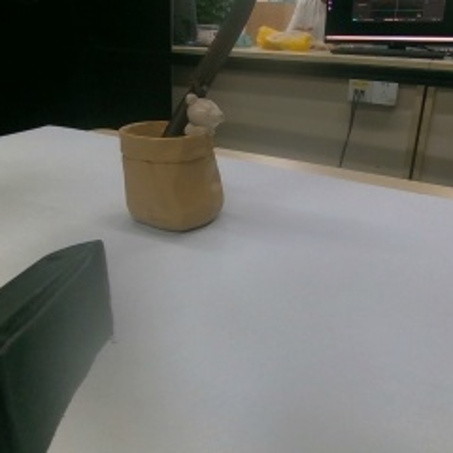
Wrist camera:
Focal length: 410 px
(1) Check whether the width of the tan bag-shaped cup is under 41 mm. Write 1 for yes and 0 for no.
Solution: 0
(2) From this vantage point, how far off is the tan bag-shaped cup? A rough figure will do.
Solution: Approx. 322 mm
